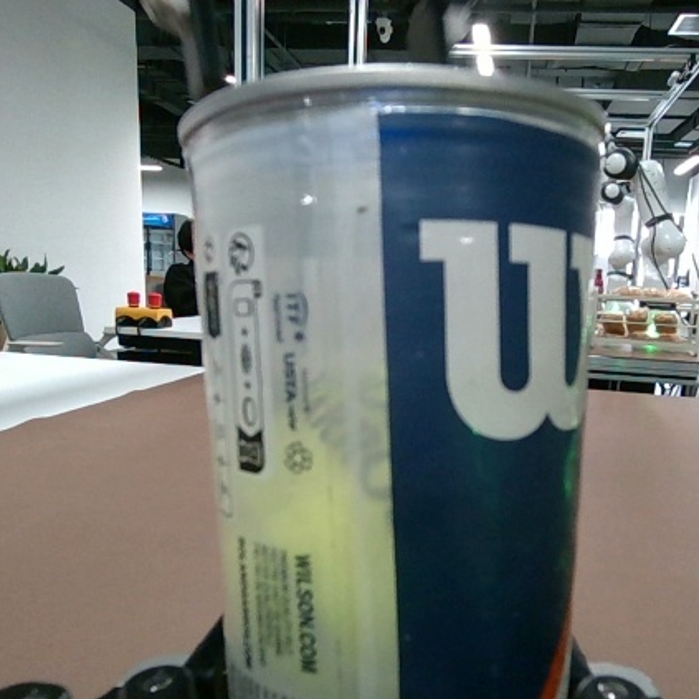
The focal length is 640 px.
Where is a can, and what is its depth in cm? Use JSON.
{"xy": [399, 415], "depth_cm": 8.8}
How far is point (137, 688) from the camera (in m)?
0.110
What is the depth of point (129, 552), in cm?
42.0
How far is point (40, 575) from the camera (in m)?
0.384
